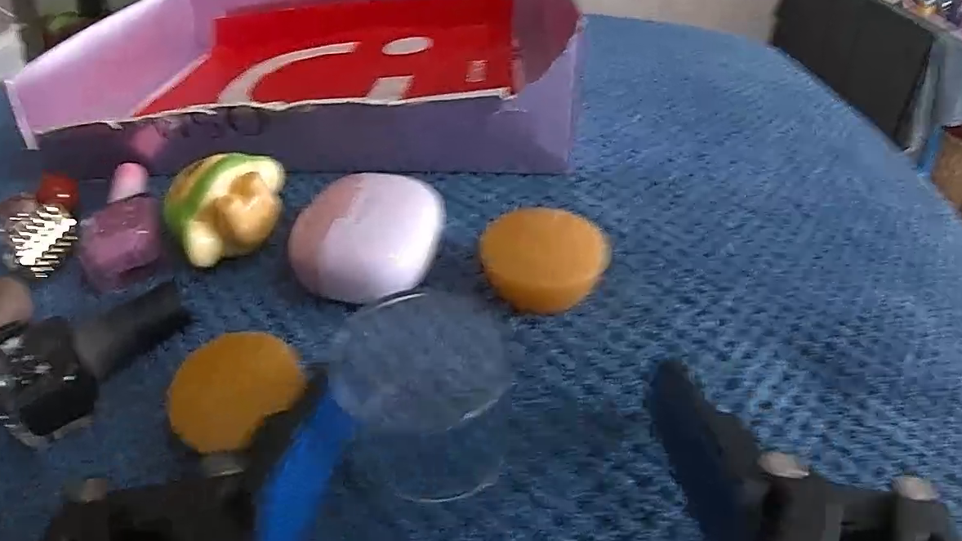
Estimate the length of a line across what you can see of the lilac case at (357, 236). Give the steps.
Actual size ~ 4.8 cm
Opposite edges: (291, 226), (437, 249)
Size in the image = sqrt((437 - 291)**2 + (249 - 226)**2) = 148 px
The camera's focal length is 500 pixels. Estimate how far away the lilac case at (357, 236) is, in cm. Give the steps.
Distance = focal length * actual size / size in the image = 500 * 4.8 / 148 = 16.2 cm
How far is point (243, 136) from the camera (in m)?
0.194
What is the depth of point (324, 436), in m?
0.093
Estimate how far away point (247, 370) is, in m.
0.112
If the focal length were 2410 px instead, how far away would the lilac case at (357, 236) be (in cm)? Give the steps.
Distance = focal length * actual size / size in the image = 2410 * 4.8 / 148 = 78.2 cm
